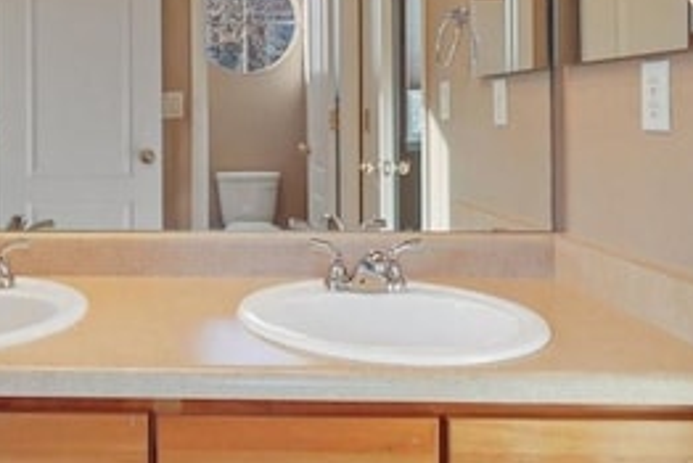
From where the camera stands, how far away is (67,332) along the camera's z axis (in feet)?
4.12

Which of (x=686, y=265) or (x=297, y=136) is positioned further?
(x=297, y=136)

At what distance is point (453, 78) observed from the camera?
1790 millimetres

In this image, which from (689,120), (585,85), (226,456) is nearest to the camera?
(226,456)

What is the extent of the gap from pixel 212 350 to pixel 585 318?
2.11 ft

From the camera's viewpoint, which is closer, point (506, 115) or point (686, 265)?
point (686, 265)

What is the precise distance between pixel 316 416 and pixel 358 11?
3.02ft

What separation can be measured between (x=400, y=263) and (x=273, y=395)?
0.67 meters

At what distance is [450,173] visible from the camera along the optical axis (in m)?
1.79

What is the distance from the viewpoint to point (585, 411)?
1.21 metres

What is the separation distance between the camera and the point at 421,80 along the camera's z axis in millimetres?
1783

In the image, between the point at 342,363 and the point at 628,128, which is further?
the point at 628,128

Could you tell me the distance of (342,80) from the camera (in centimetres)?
176

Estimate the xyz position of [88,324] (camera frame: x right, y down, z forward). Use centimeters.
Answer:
(-42, 15, 131)

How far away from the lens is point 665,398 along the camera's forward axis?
1.20m

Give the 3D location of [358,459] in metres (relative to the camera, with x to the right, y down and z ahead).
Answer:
(0.01, 0.30, 1.17)

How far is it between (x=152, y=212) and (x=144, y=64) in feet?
1.04

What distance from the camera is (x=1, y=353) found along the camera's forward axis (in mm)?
1123

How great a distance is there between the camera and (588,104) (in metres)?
1.65

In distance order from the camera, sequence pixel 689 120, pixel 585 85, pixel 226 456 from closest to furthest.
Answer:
pixel 226 456 < pixel 689 120 < pixel 585 85

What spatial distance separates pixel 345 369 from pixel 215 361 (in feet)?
0.57

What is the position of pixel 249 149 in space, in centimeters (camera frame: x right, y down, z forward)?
(-21, -18, 175)

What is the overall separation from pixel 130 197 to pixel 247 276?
0.98 feet
